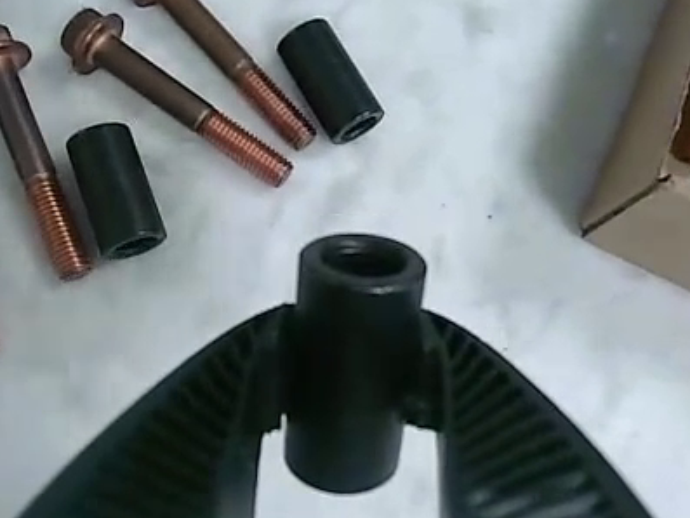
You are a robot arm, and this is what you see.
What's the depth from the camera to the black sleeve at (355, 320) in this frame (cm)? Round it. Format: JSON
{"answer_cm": 11}
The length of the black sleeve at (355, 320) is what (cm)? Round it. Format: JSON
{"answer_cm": 4}
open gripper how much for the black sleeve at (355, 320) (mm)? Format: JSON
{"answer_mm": 24}
